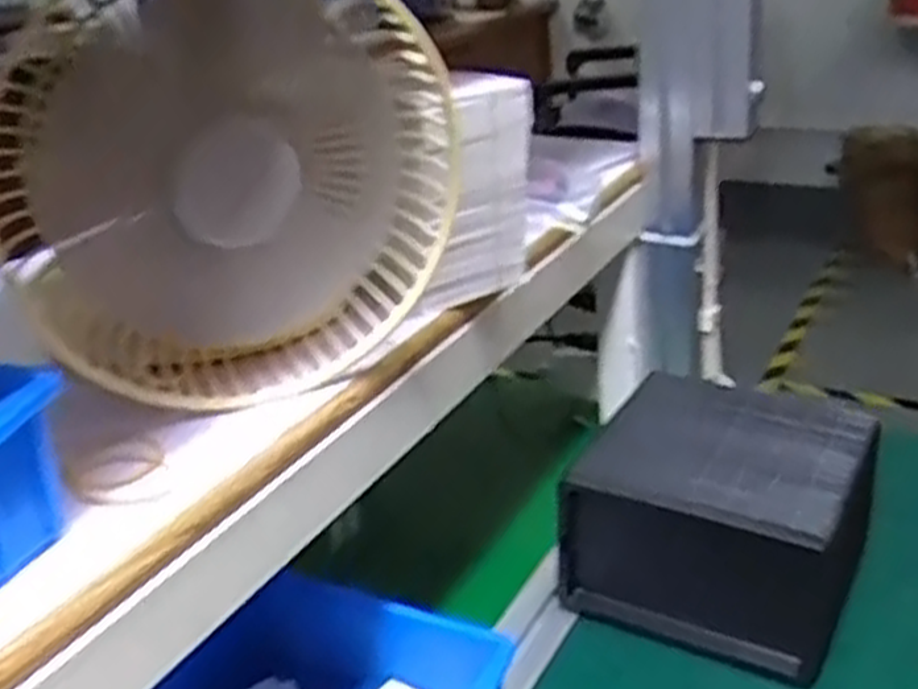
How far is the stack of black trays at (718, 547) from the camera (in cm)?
68.2
